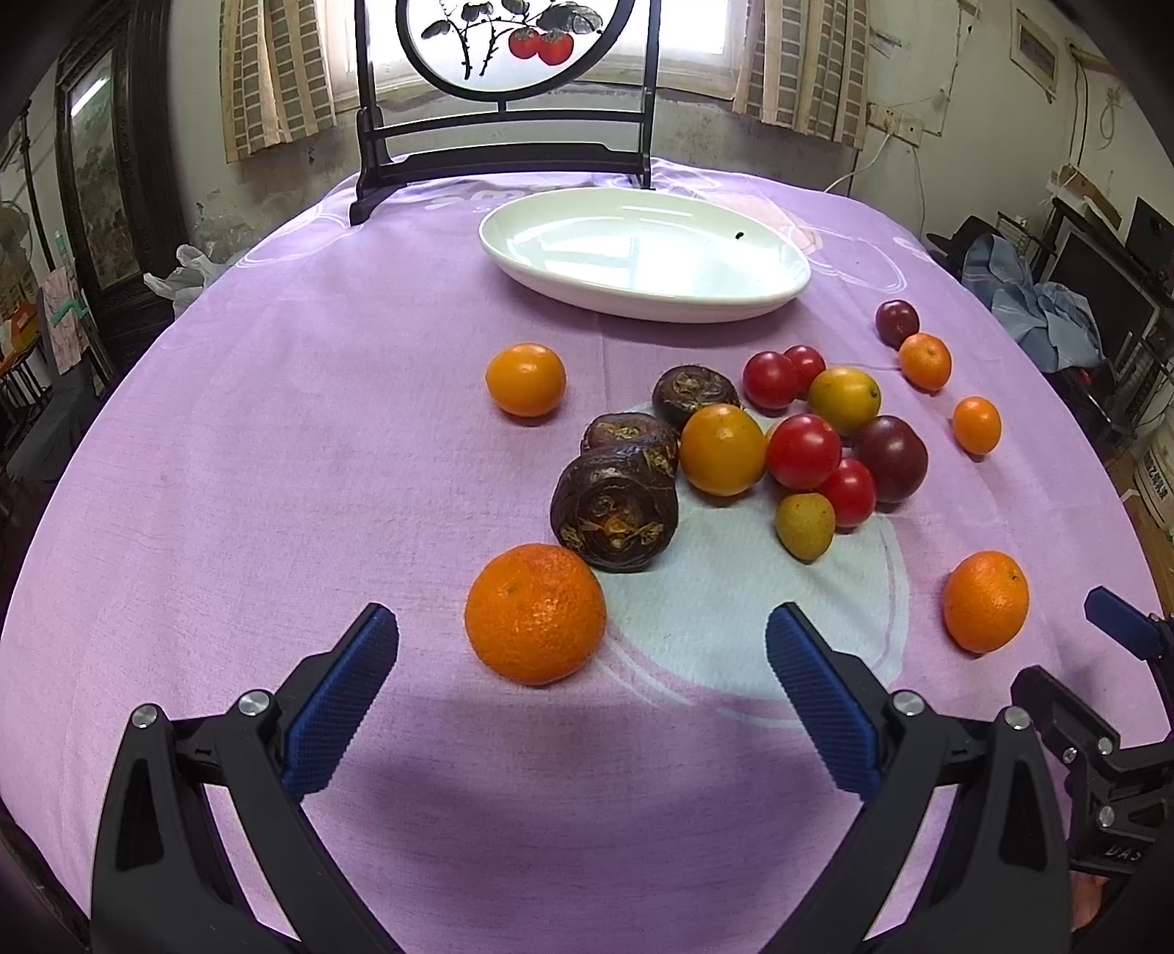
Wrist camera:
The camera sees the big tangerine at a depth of 4.7 inches.
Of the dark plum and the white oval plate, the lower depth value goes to the dark plum.
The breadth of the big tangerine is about 1.7 inches.
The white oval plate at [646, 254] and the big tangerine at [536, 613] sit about 12.3 inches from each other.
